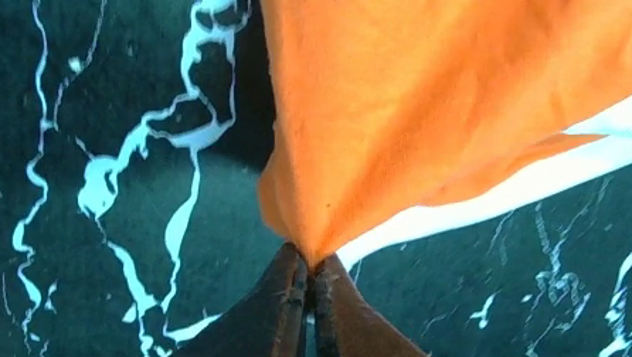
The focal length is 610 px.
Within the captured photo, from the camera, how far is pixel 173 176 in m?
0.194

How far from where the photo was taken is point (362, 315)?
9.9 cm

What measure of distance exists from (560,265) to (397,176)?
0.460ft

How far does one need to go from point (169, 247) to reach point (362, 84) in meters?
0.092

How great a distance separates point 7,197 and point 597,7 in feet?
0.581

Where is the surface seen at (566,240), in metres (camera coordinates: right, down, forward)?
(0.102, 0.025, 0.249)

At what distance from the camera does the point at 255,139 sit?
0.643 feet

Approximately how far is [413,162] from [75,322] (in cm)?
13.0

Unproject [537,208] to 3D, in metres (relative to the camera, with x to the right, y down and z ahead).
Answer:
(0.087, 0.012, 0.239)

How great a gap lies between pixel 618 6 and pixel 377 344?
0.131 m

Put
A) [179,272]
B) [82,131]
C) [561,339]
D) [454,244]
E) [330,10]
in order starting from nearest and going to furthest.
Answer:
[330,10] < [82,131] < [179,272] < [454,244] < [561,339]

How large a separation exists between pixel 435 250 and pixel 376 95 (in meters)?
0.098

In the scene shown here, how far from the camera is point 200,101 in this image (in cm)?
18.6

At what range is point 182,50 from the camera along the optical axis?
0.584ft

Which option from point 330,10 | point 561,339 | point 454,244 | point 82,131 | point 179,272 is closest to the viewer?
point 330,10

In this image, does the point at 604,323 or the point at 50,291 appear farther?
the point at 604,323

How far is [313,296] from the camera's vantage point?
0.134 meters

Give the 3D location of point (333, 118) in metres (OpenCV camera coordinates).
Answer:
(0.004, -0.014, 0.148)

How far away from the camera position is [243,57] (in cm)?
18.3

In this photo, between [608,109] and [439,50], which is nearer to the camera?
[439,50]

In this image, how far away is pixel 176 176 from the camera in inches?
7.63

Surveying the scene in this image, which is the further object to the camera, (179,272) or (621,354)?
(621,354)

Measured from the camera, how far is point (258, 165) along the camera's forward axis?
0.200m
